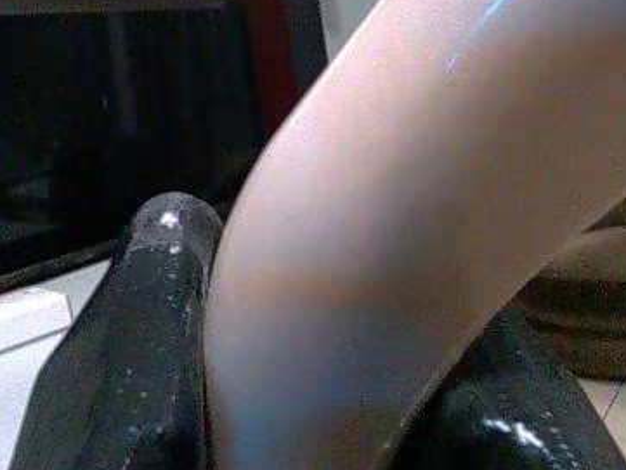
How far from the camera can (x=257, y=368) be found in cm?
6.5

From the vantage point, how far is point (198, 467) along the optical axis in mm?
58

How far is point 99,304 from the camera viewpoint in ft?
0.231

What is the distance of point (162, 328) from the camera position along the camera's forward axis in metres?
0.062

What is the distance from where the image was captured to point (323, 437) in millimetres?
67

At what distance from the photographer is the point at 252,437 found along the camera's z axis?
0.067 m

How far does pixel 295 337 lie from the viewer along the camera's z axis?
6.3 centimetres

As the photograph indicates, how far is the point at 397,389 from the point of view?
66 millimetres

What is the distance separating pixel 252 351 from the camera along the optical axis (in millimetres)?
64
